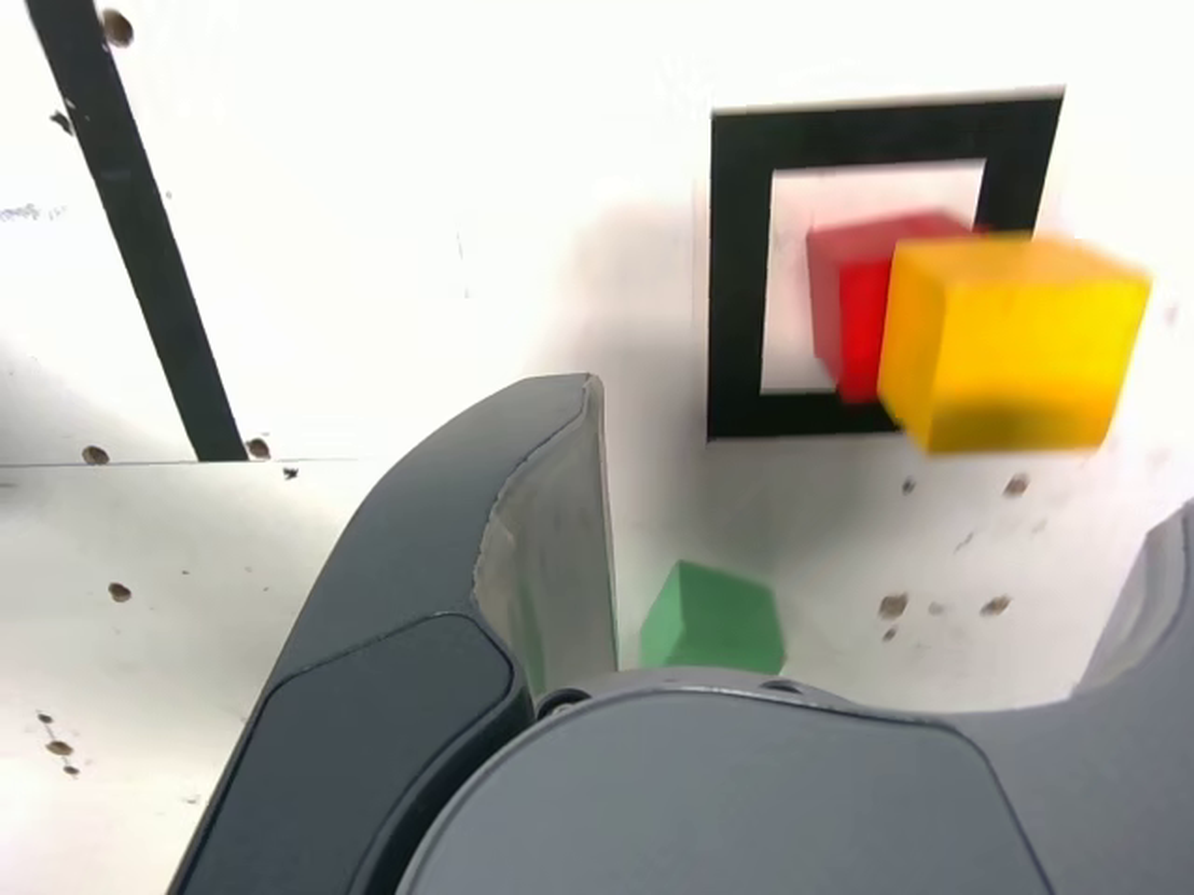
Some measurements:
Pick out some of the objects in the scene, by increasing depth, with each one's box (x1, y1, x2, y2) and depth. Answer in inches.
1. yellow cube: [879, 235, 1149, 453]; 6.1 in
2. red cube: [806, 213, 970, 403]; 7.4 in

